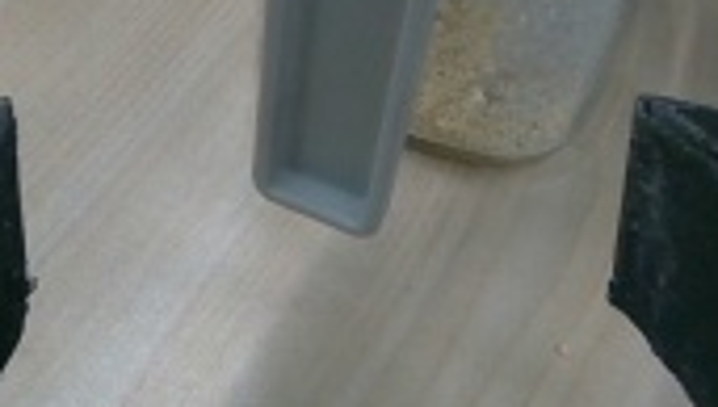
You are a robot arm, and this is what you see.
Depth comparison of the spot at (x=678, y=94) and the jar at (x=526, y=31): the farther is the spot at (x=678, y=94).
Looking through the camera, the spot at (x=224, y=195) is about 7.0 inches away.
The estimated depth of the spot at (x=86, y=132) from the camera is 7.2 inches.
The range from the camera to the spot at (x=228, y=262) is 6.7 inches.
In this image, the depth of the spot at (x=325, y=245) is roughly 6.8 inches.
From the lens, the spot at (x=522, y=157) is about 7.2 inches away.
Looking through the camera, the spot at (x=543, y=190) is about 7.3 inches away.
